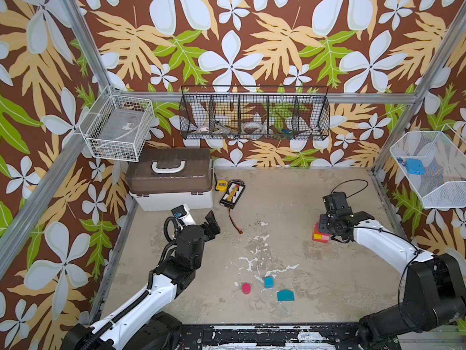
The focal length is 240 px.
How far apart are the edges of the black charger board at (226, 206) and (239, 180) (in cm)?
14.8
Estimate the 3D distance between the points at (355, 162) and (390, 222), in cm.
34.9
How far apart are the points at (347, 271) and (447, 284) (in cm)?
44.7
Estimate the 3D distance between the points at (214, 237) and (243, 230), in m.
0.279
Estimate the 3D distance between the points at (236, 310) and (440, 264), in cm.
59.5
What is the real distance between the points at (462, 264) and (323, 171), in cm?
64.2
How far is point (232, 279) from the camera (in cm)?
88.4
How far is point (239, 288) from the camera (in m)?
0.859
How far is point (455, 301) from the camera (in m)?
0.452
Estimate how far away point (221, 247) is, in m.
0.973
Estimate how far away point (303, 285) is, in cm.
87.0
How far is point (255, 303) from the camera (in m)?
0.833
